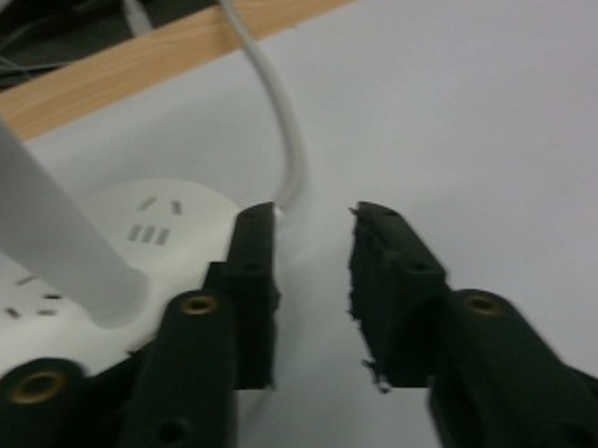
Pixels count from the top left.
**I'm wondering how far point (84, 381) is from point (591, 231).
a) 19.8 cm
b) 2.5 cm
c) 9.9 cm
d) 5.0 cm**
a

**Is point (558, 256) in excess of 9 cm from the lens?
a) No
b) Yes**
b

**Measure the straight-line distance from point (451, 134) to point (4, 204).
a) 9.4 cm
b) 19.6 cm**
b

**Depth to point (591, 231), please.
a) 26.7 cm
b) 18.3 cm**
b

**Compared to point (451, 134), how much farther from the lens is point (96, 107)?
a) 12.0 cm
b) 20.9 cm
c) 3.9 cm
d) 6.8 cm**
d

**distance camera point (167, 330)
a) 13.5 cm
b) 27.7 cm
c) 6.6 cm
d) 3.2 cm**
c

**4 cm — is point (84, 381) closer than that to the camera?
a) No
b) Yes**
a

